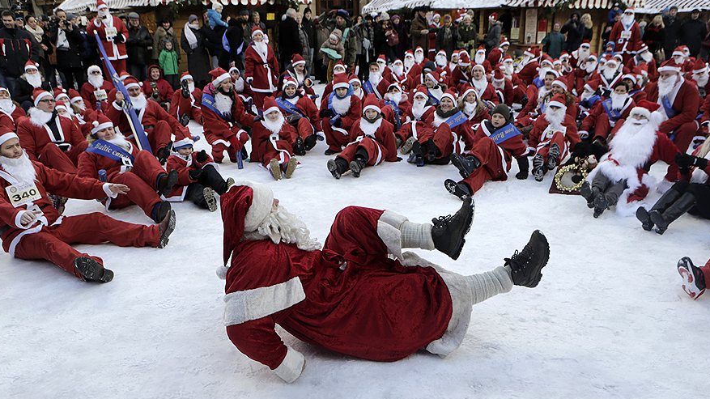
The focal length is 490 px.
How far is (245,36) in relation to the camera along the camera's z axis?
34.7ft

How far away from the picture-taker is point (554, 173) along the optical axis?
5483 mm

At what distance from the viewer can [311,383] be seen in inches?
91.3

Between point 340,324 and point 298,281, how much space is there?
319 millimetres

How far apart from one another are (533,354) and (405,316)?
0.74 metres

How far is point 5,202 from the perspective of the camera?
3.53 meters

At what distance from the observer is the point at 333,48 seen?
11336mm

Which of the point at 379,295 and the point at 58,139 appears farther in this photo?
the point at 58,139

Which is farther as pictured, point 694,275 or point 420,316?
point 694,275

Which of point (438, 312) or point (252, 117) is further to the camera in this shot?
point (252, 117)

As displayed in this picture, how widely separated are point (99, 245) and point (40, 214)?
0.54m

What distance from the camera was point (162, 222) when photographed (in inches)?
158

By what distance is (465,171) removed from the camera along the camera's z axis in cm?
491

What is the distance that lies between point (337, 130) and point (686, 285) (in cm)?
476

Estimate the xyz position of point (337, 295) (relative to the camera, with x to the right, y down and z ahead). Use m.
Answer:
(-0.08, 0.46, 2.37)

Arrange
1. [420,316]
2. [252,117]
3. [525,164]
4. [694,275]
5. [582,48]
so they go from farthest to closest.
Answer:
1. [582,48]
2. [252,117]
3. [525,164]
4. [694,275]
5. [420,316]

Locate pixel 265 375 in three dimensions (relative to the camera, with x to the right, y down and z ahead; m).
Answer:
(-0.44, 0.86, 2.41)

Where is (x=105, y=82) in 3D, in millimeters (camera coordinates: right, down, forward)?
(-4715, -2205, 9355)

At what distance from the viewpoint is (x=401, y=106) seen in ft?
26.0

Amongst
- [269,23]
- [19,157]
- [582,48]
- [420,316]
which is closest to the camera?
[420,316]

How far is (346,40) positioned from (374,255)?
1018cm

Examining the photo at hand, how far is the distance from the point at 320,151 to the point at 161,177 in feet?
9.47

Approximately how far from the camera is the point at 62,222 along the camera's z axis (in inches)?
153
